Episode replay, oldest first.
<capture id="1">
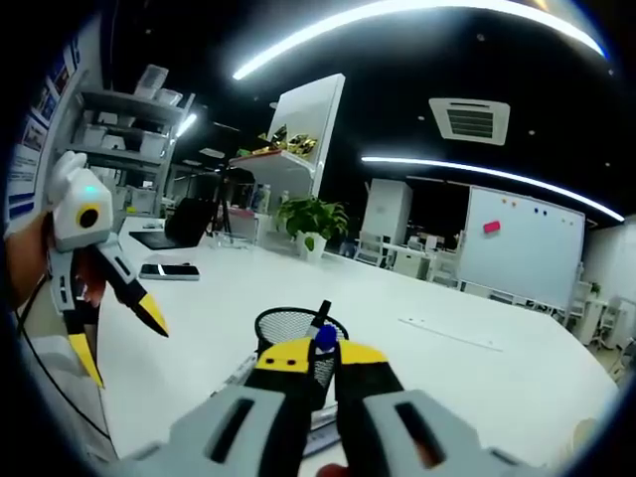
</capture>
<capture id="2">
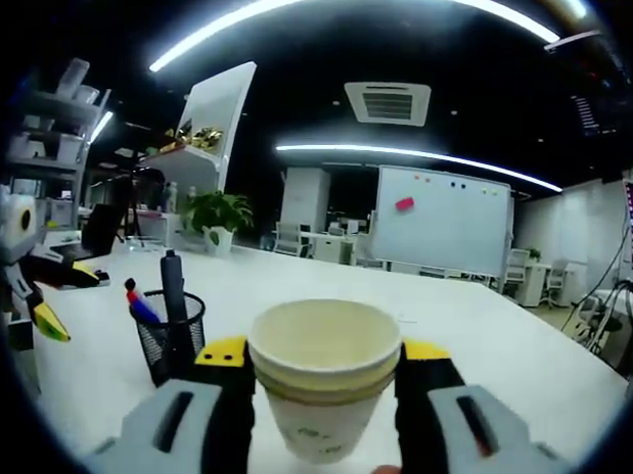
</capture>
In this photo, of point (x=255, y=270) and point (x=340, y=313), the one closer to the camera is point (x=340, y=313).
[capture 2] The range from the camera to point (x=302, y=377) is 0.2 ft.
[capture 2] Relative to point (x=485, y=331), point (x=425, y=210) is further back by 2.7 ft.
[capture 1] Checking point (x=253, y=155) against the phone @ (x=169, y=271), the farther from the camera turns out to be point (x=253, y=155).
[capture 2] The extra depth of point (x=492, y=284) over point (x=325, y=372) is 8.6 ft.
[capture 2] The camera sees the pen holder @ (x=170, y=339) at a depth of 0.5 ft.
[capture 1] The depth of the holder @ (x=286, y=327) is 0.7 ft.
